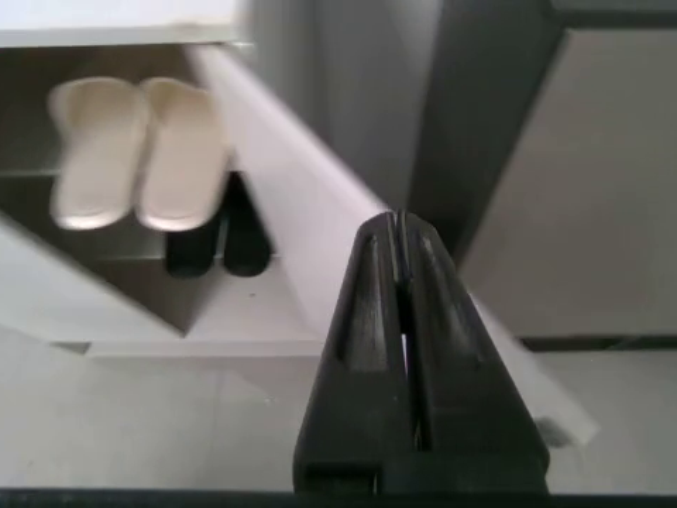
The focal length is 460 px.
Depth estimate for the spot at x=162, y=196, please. About 48.8 cm
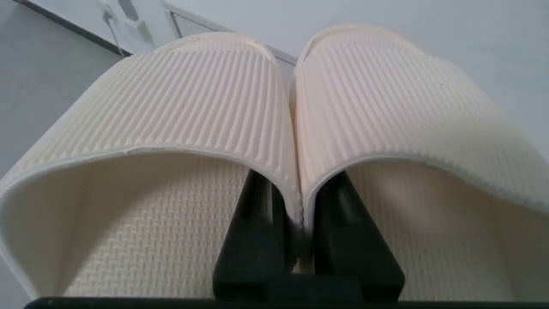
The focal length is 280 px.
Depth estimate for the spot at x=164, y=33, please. About 75.7 cm
